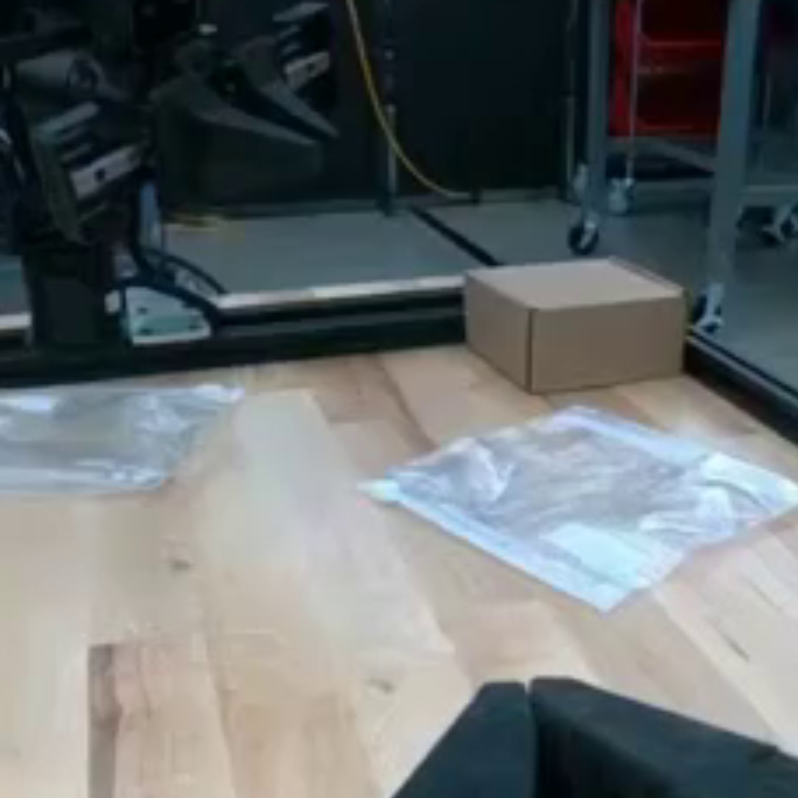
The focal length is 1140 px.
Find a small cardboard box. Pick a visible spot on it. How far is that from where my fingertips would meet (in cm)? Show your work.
Where the fingertips would meet: at (528, 720), depth ≈ 10.9 cm
Small cardboard box: at (572, 323), depth ≈ 66.5 cm
Forward = object depth - fingertip depth = 66.5 - 10.9 = 55.6 cm
Right of the fingertips ≈ 8.0 cm
Down from the fingertips ≈ -13.8 cm
Total distance = √(forward² + right² + down²) = √(55.6² + 8.0² + (-13.8)²) = 57.8 cm
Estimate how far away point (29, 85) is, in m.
0.58
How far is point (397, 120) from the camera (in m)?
4.61
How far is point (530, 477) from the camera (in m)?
0.56
